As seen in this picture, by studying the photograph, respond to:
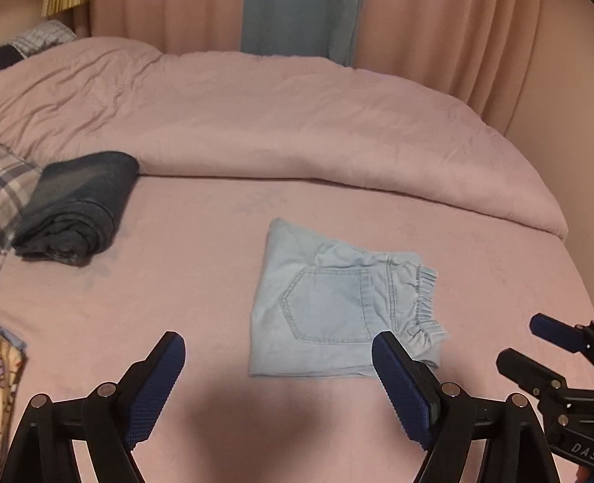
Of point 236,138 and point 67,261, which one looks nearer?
point 67,261

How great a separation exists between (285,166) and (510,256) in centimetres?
47.5

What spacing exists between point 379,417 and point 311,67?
2.822 ft

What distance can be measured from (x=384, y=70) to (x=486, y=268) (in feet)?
3.592

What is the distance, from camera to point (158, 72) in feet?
1.831

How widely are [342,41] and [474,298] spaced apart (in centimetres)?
113.0

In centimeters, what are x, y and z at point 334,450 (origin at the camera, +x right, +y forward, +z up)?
(4.1, 20.9, -20.6)

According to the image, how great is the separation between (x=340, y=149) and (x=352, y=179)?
0.057 metres

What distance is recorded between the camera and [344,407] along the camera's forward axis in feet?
0.796

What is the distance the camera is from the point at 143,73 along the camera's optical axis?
53.9cm

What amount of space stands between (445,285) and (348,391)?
0.712 ft

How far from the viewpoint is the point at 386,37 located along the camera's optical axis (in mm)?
941

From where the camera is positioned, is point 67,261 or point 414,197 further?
point 414,197

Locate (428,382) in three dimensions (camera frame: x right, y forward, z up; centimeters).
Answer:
(4.6, 7.6, -4.7)

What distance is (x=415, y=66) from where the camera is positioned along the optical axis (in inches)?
40.21

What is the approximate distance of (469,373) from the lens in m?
0.271

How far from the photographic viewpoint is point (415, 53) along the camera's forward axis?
0.979m

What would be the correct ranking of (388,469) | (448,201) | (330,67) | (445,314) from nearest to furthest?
(388,469), (445,314), (448,201), (330,67)

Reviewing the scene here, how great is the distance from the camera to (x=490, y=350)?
294 millimetres

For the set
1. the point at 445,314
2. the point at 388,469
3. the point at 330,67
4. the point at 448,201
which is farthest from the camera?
the point at 330,67

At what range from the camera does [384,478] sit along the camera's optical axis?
0.188m

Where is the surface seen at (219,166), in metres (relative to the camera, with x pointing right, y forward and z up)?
(-0.124, 0.414, 0.123)

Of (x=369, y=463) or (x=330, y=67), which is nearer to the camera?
(x=369, y=463)
